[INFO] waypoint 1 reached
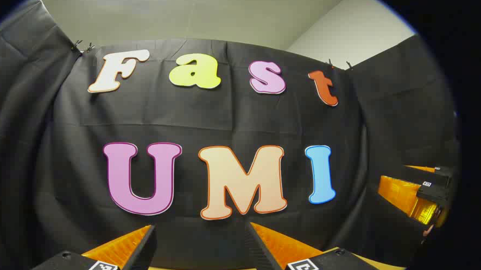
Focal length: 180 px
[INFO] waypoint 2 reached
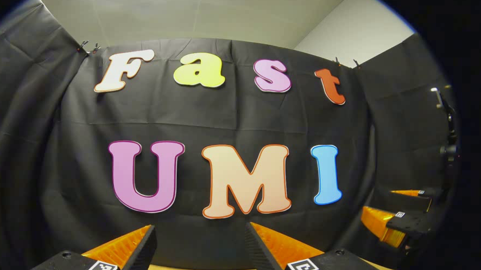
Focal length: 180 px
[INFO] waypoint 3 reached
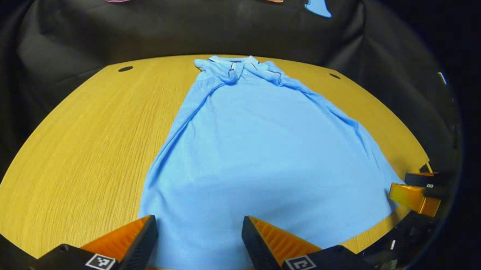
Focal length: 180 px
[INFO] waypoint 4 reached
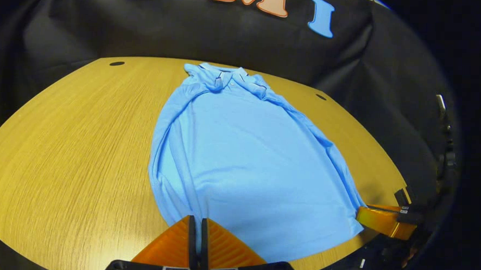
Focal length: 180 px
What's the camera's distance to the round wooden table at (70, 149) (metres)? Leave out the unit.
0.136
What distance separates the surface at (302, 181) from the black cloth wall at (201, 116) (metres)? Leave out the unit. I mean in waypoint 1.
0.500
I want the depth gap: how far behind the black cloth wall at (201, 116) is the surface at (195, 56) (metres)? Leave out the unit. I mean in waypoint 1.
0.123
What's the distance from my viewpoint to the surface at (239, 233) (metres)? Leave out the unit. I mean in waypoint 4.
0.136
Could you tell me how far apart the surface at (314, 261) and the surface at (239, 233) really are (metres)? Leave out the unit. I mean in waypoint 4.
0.100
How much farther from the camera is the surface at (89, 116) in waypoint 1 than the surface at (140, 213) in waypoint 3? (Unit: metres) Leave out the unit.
0.402
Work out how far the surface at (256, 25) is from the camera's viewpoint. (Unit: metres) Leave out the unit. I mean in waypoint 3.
0.554
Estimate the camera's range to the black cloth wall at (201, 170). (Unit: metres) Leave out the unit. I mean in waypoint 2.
0.577
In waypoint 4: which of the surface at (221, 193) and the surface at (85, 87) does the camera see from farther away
surface at (85, 87)
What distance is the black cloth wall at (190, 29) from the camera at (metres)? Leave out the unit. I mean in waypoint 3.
0.516
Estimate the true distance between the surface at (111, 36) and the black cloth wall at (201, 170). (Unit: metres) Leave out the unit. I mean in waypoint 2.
2.380
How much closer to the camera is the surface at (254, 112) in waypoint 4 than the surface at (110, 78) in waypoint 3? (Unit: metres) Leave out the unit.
0.050
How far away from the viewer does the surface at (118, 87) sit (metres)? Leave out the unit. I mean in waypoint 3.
0.332
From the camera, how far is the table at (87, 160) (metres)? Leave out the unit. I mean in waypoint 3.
0.160
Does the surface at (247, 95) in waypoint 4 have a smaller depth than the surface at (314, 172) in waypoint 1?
yes
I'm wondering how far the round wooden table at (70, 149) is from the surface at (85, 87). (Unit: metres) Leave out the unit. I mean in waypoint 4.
0.241
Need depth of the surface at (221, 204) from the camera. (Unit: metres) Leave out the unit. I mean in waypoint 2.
0.556
